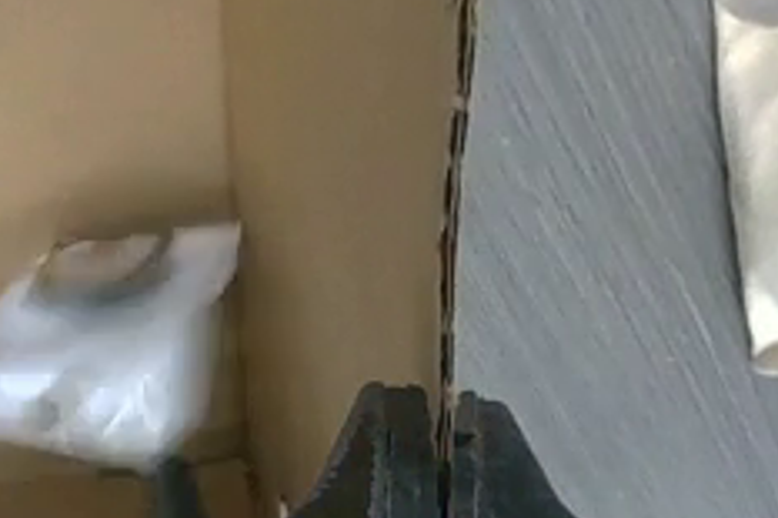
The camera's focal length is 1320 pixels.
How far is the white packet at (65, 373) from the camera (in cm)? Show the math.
Actual size ~ 5.3 cm
Opposite edges: (51, 450), (91, 240)
Size in the image = sqrt((91 - 51)**2 + (450 - 240)**2) = 214 px
Distance = focal length * actual size / size in the image = 1320 * 5.3 / 214 = 32.7 cm
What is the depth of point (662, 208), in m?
0.39
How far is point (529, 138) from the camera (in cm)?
36.3
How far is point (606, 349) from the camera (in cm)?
41.1
